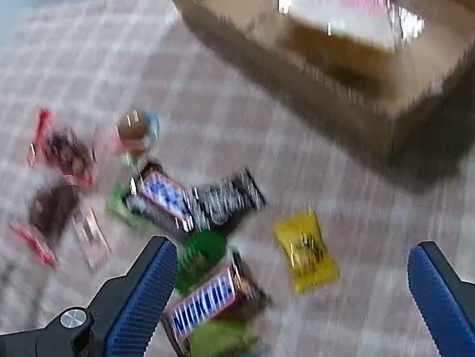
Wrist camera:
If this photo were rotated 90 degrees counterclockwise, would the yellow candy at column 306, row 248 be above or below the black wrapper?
above
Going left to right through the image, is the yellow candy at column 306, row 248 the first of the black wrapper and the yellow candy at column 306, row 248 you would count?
no
